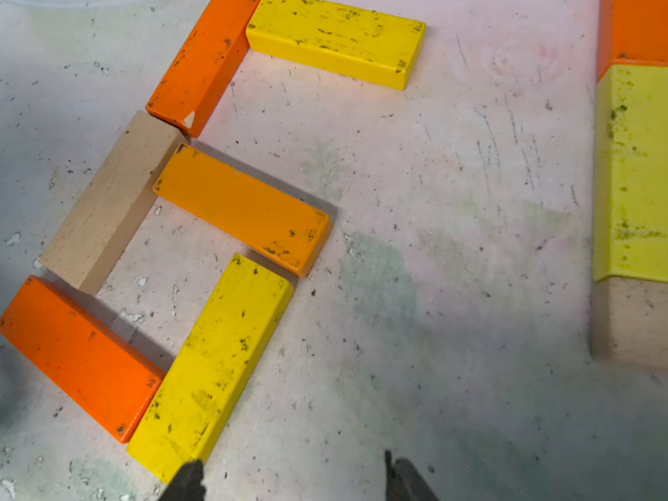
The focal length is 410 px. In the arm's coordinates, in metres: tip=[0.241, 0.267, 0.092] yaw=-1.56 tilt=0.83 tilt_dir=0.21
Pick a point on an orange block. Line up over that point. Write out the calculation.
Orange block: pixel (70, 346)
Spot straight below the gripper: (329, 446)
Gap right in the picture ≈ -0.117 m
Gap up in the picture ≈ 0.037 m
Picture right, in the arm's axes = (cos(yaw), sin(yaw)) = (cos(-1.56), sin(-1.56)) = (0.011, -1.000)
Picture up, in the arm's axes = (-sin(yaw), cos(yaw)) = (1.000, 0.011)
Move = gap right · picture right + gap up · picture up = -0.117 · (0.011, -1.000) + 0.037 · (1.000, 0.011) = (0.036, 0.117) m
Goal = tip + move = (0.241, 0.267) + (0.036, 0.117) = (0.277, 0.384) m
Distance to move = √(0.036² + 0.117²) = 0.122 m
Lined up already (within 0.02 m)? 0.122 ≥ 0.02, so no
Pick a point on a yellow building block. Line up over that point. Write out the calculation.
Yellow building block: pixel (196, 396)
Spot straight below the gripper: (329, 446)
Gap right in the picture ≈ -0.053 m
Gap up in the picture ≈ 0.018 m
Picture right, in the arm's axes = (cos(yaw), sin(yaw)) = (cos(-1.56), sin(-1.56)) = (0.011, -1.000)
Picture up, in the arm's axes = (-sin(yaw), cos(yaw)) = (1.000, 0.011)
Move = gap right · picture right + gap up · picture up = -0.053 · (0.011, -1.000) + 0.018 · (1.000, 0.011) = (0.017, 0.053) m
Goal = tip + move = (0.241, 0.267) + (0.017, 0.053) = (0.258, 0.320) m
Distance to move = √(0.017² + 0.053²) = 0.056 m
Lined up already (within 0.02 m)? 0.056 ≥ 0.02, so no
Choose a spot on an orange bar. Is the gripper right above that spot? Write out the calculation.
Orange bar: pixel (196, 80)
Spot straight below the gripper: (329, 446)
Gap right in the picture ≈ -0.064 m
Gap up in the picture ≈ 0.167 m
Picture right, in the arm's axes = (cos(yaw), sin(yaw)) = (cos(-1.56), sin(-1.56)) = (0.011, -1.000)
Picture up, in the arm's axes = (-sin(yaw), cos(yaw)) = (1.000, 0.011)
Move = gap right · picture right + gap up · picture up = -0.064 · (0.011, -1.000) + 0.167 · (1.000, 0.011) = (0.166, 0.066) m
Goal = tip + move = (0.241, 0.267) + (0.166, 0.066) = (0.407, 0.333) m
Distance to move = √(0.166² + 0.066²) = 0.179 m
Lined up (within 0.02 m)? 0.179 ≥ 0.02, so no
